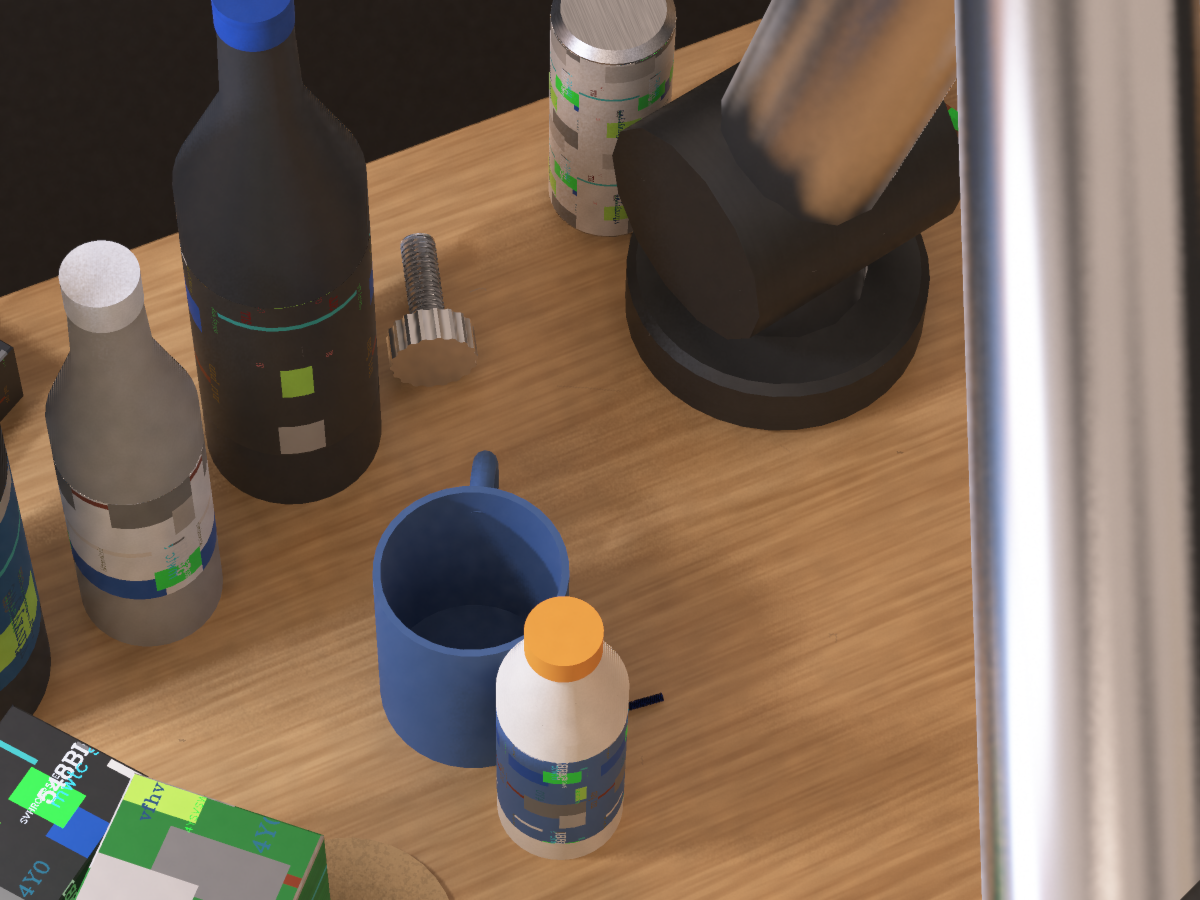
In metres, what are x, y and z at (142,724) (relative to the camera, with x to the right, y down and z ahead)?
(-0.189, 0.113, 1.534)

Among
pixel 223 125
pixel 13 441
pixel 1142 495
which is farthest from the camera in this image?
pixel 13 441

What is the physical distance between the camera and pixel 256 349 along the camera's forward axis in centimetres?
149.0

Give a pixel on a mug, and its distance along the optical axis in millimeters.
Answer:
(458, 599), 1557 millimeters

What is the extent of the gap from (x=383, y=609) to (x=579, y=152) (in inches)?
10.25

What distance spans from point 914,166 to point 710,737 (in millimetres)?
250

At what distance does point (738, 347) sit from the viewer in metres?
1.596

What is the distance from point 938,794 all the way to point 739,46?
393mm

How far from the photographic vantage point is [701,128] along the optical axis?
1512 mm

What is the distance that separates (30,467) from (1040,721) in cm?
62.3

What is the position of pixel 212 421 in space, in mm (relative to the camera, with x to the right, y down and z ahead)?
(-163, -12, 1565)

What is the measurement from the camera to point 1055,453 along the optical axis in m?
1.117

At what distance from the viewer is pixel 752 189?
1.503 m

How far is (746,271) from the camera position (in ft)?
4.955

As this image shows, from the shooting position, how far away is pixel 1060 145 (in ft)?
3.710

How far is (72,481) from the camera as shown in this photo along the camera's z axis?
1455 mm

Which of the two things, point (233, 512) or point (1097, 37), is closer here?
point (1097, 37)
